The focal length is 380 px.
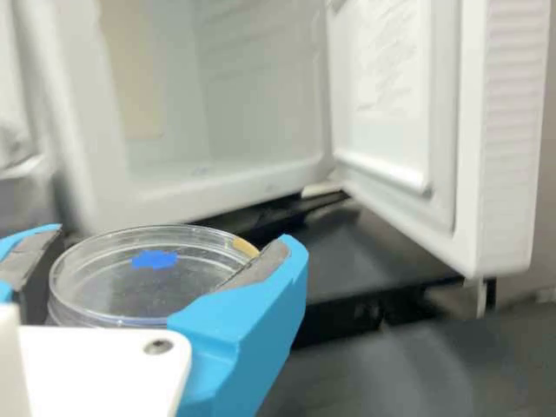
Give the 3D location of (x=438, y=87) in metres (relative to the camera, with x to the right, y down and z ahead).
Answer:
(0.090, -0.070, 0.220)

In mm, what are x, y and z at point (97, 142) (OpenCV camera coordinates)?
(-150, -53, 311)

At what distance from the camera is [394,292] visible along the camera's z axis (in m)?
0.290

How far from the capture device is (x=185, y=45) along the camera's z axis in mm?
636

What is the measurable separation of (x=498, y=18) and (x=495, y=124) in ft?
0.167

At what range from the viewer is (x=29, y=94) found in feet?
1.129

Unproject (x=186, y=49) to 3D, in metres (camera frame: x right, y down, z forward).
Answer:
(-0.159, -0.267, 0.638)

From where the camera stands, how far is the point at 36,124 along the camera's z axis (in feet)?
1.179

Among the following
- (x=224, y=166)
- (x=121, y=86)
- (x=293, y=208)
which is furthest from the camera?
(x=121, y=86)

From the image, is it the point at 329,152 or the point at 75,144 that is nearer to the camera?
the point at 75,144

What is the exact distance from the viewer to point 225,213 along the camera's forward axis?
1.455ft

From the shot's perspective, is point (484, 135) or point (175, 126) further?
point (175, 126)

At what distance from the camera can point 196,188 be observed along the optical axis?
38.0 cm

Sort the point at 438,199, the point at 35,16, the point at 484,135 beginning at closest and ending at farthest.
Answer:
1. the point at 484,135
2. the point at 438,199
3. the point at 35,16

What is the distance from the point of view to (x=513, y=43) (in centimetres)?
19.1

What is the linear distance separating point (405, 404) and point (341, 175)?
1.097 ft

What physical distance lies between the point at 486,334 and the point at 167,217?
273 mm

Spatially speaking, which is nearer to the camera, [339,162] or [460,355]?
[460,355]

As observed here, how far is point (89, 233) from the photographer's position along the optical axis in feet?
1.086

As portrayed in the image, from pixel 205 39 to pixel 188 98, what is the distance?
100 millimetres

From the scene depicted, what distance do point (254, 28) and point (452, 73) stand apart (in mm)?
408

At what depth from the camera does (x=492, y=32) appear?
18.8cm

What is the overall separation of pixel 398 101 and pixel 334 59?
195 millimetres
